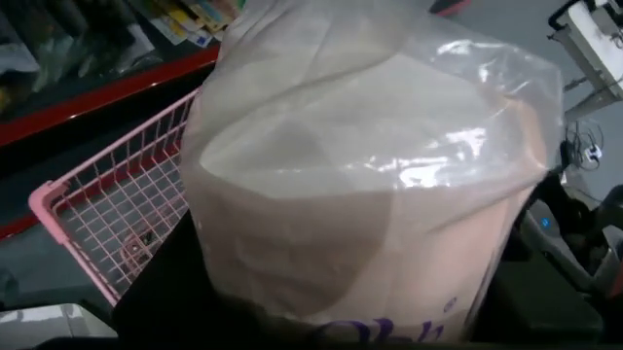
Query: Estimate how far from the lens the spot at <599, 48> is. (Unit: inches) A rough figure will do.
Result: 44 inches
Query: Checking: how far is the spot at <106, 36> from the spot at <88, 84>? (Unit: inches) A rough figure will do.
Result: 4 inches
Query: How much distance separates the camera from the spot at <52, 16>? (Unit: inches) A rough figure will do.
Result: 25 inches
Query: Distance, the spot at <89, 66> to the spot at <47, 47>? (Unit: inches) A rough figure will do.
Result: 3 inches
